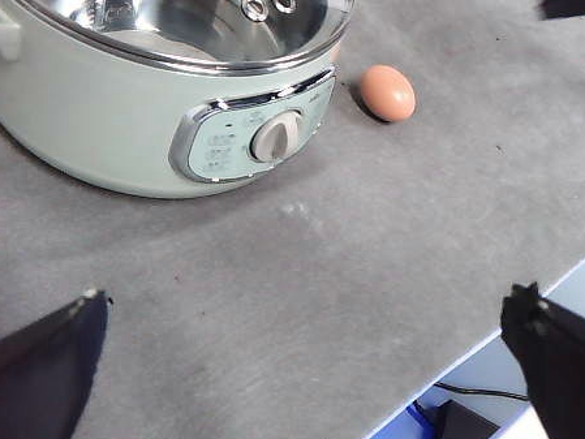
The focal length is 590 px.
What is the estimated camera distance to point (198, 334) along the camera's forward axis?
375mm

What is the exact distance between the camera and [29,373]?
0.334 feet

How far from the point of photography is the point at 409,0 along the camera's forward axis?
677mm

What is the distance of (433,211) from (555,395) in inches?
15.51

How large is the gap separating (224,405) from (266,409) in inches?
1.00

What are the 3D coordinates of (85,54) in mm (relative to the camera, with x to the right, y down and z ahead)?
(-106, -85, 302)

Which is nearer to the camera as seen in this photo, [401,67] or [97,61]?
[97,61]

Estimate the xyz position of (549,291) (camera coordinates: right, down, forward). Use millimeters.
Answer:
(213, 59, 492)

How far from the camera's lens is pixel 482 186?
1.755ft

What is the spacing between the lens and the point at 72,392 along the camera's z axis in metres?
0.116

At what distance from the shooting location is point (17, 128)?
0.369m

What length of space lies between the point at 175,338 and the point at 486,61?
478 millimetres

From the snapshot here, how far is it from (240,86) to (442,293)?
232 mm

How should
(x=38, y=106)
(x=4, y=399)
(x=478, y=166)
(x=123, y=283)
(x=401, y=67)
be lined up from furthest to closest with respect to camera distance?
1. (x=401, y=67)
2. (x=478, y=166)
3. (x=123, y=283)
4. (x=38, y=106)
5. (x=4, y=399)

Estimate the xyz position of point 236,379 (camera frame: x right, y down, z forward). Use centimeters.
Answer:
(-3.4, 9.7, 36.6)

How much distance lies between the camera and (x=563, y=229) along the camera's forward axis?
53.5 cm

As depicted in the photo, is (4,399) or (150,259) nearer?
(4,399)

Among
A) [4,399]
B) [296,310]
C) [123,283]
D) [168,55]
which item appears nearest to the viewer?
[4,399]

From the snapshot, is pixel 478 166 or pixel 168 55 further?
pixel 478 166

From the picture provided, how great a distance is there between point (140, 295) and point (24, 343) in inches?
10.92

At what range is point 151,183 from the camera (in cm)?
37.5

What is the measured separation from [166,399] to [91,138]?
157 millimetres

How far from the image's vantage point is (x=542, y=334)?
0.376 ft
